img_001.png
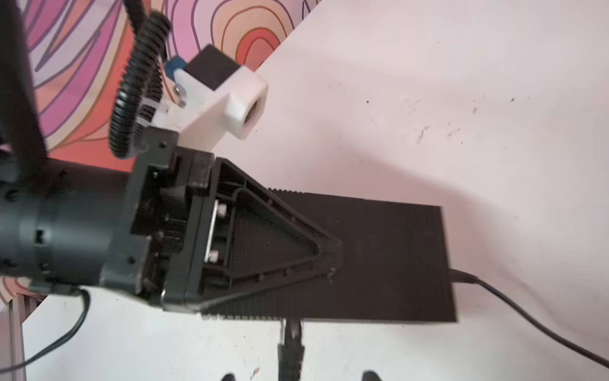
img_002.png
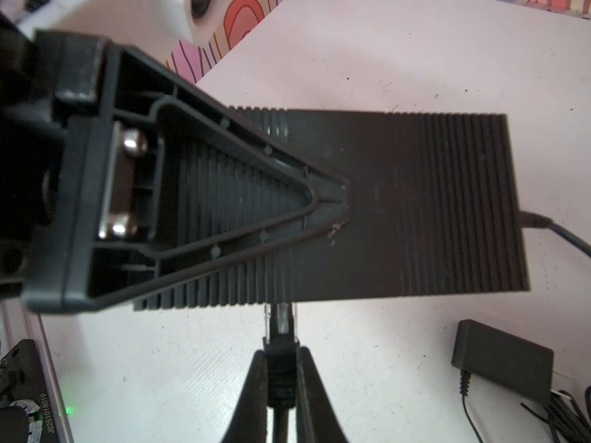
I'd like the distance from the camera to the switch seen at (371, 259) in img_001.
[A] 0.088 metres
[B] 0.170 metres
[B]
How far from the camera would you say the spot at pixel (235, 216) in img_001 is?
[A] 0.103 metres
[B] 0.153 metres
[B]
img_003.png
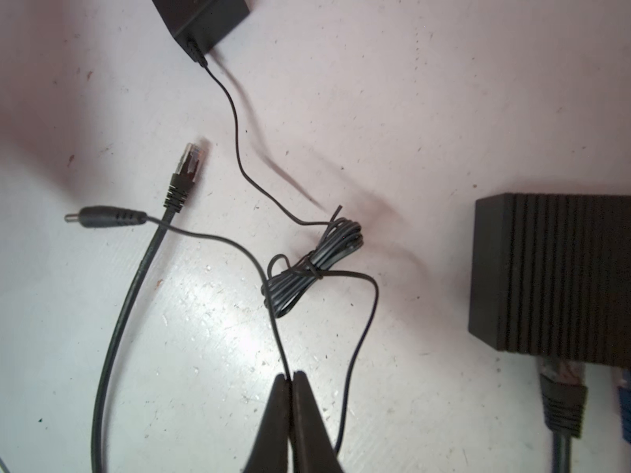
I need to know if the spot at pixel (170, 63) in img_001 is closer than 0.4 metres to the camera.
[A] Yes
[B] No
[A]
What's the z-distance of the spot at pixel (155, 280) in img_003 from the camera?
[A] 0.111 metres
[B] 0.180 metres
[B]
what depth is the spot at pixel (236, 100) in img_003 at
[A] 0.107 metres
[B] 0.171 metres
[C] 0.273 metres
[B]
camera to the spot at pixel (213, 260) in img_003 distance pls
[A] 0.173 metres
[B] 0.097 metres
[A]
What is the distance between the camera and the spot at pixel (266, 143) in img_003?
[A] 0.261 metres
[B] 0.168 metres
[B]
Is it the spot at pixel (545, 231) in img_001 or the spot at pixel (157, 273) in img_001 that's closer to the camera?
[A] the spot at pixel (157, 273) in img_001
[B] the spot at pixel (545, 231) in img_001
[A]
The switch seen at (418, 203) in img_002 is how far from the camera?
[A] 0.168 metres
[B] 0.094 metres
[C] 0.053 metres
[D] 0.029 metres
[B]
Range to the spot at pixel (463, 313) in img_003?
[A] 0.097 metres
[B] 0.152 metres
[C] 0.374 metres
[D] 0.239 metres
[B]
